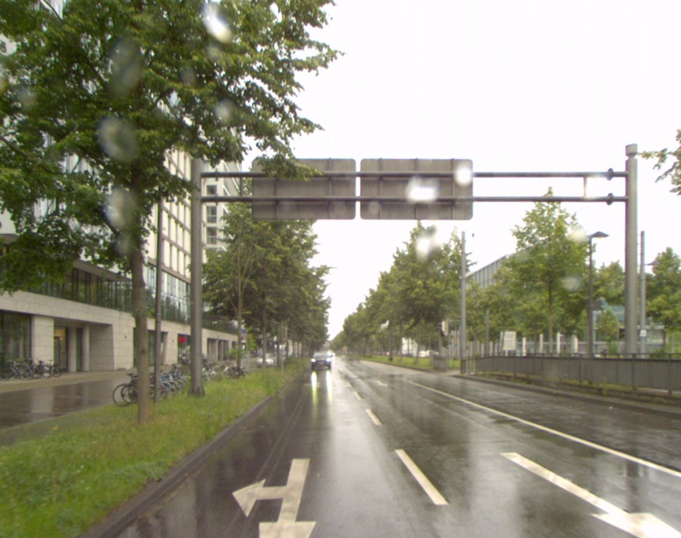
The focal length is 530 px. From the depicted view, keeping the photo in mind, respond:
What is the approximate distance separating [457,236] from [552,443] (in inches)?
1248

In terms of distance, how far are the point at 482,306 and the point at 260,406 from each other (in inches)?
2346

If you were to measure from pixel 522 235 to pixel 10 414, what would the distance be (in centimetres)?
1782

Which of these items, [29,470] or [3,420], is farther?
[3,420]

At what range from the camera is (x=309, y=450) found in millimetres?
9004

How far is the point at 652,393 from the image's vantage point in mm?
12724

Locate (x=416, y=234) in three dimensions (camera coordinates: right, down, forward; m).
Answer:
(5.47, -2.32, 40.15)

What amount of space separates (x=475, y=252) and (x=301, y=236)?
16.5 m

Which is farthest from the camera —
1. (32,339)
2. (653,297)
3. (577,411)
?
(653,297)

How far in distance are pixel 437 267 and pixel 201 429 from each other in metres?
33.5

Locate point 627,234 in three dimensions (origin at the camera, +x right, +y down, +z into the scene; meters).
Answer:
(7.97, -0.86, 15.50)

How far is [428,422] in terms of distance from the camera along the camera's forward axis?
11809 mm

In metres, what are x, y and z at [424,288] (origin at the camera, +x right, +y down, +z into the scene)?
(5.74, 1.52, 37.57)

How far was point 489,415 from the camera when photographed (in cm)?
1288

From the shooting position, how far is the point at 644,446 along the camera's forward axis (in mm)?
12832

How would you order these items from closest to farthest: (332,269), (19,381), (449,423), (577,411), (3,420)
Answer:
(449,423)
(3,420)
(577,411)
(19,381)
(332,269)

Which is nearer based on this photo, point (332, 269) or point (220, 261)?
point (220, 261)

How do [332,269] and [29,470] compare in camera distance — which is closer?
[29,470]

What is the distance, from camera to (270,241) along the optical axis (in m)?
28.8

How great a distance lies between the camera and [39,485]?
4981mm

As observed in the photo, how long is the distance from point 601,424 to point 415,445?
27.6ft

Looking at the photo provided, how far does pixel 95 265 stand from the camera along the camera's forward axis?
10.6 metres

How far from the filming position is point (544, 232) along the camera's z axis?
1995cm
